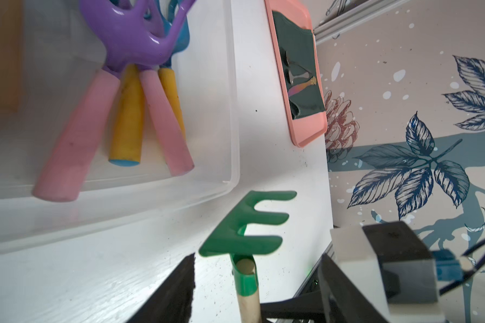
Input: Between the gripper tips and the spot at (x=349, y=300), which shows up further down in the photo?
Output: The spot at (x=349, y=300).
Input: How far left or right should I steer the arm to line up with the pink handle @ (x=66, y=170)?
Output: Left 14.4 cm.
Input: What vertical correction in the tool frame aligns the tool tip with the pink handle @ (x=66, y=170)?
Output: Up 1.9 cm.
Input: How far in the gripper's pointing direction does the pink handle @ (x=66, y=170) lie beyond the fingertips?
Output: 5.7 cm.
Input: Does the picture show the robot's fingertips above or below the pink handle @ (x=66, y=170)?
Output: Below.
